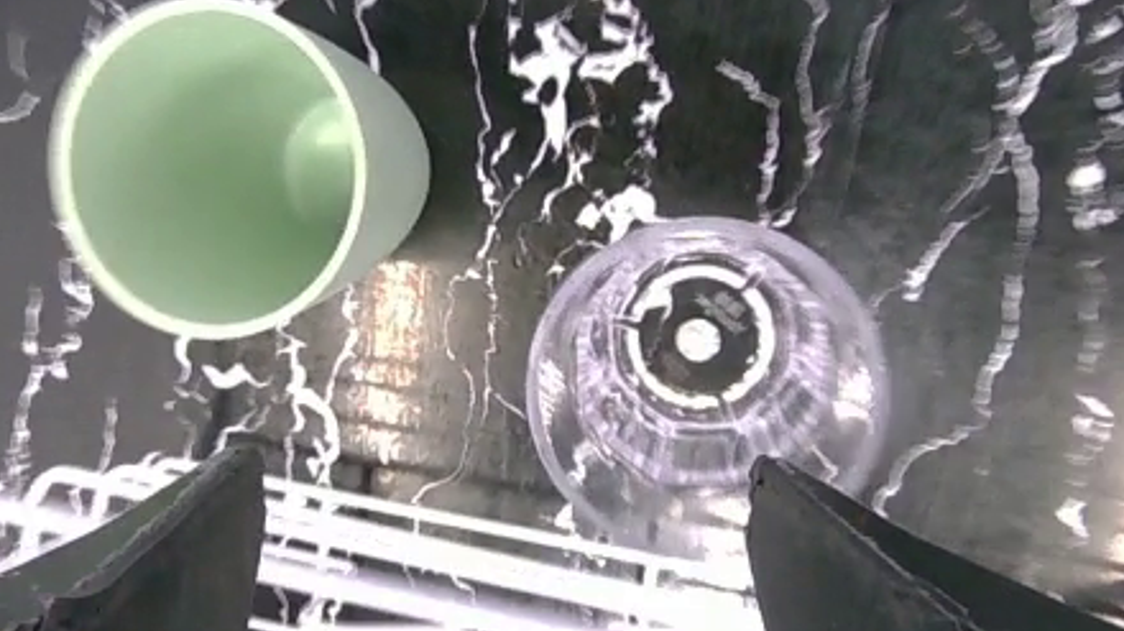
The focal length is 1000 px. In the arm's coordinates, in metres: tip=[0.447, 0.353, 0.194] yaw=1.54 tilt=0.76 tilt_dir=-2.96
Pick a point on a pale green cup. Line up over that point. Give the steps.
Pale green cup: pixel (236, 169)
Where the gripper would land: (614, 339)
Gap right in the image ~ -0.110 m
Gap up in the image ~ 0.055 m
Image right, in the arm's axes = (cos(yaw), sin(yaw)) = (cos(1.54), sin(1.54)) = (0.031, 1.000)
Image up, in the arm's axes = (-sin(yaw), cos(yaw)) = (-1.000, 0.031)
Move = gap right * image right + gap up * image up = -0.110 * (0.031, 1.000) + 0.055 * (-1.000, 0.031) = (-0.058, -0.108) m
New position = tip + move = (0.447, 0.353) + (-0.058, -0.108) = (0.389, 0.245) m
Distance to move = sqrt((-0.058)**2 + (-0.108)**2) = 0.123 m
Lined up already (within 0.02 m)? 0.123 >= 0.02, so no
